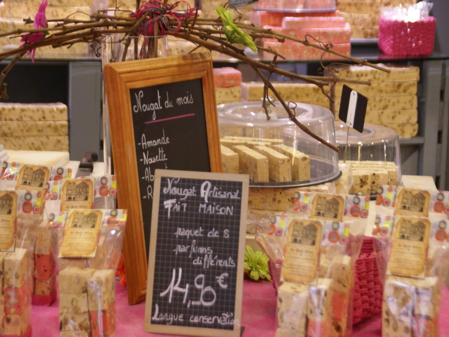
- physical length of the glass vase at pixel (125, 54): 0.26 metres
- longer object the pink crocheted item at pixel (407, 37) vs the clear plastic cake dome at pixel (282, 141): The clear plastic cake dome
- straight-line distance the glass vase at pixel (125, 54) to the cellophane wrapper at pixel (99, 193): 0.26 metres
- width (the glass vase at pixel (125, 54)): 0.12 metres
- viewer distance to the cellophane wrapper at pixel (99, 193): 1.44 metres
